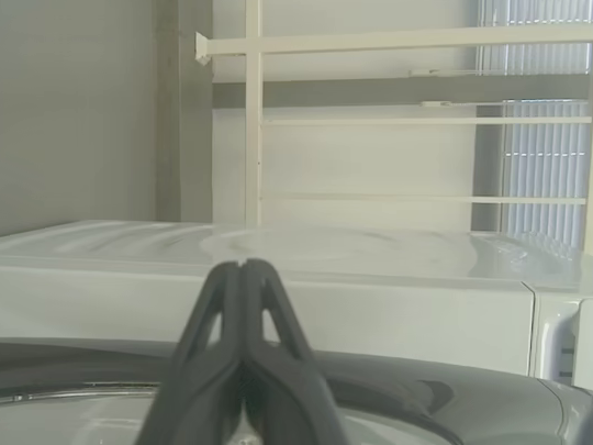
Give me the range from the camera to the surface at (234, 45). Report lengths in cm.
119.1 cm.
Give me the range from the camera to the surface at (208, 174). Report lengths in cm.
125.7 cm.
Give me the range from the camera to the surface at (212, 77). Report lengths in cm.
125.5 cm.
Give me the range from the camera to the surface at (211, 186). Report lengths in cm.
127.2 cm.
